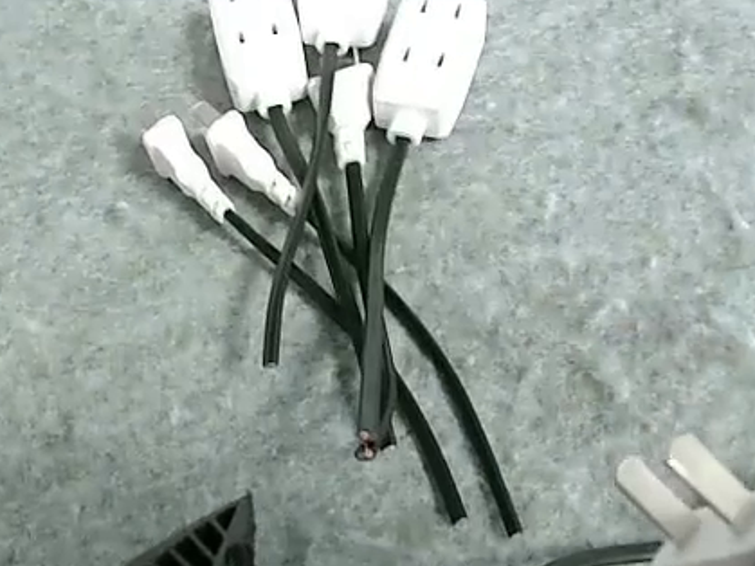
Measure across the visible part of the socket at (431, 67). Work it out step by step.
Real size ≈ 3.1 cm
Opposite edges: (382, 51), (471, 80)
Size in the image = √((471 − 382)² + (80 − 51)²) = 94 px
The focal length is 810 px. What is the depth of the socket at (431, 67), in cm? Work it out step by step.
Distance = focal length × real size / size in the image = 810 × 3.1 / 94 = 26.7 cm
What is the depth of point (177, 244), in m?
0.274
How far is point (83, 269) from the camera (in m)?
0.275
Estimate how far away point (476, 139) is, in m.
0.275
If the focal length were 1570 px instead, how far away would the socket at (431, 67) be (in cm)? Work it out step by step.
Distance = focal length × real size / size in the image = 1570 × 3.1 / 94 = 51.8 cm
